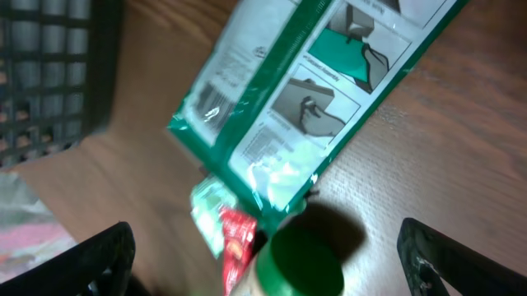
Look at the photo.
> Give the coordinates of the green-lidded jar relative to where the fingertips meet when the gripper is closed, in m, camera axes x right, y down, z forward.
(0.024, 0.054, 0.096)
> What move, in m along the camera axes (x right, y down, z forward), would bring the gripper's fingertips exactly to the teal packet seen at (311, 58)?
(0.035, -0.095, 0.088)
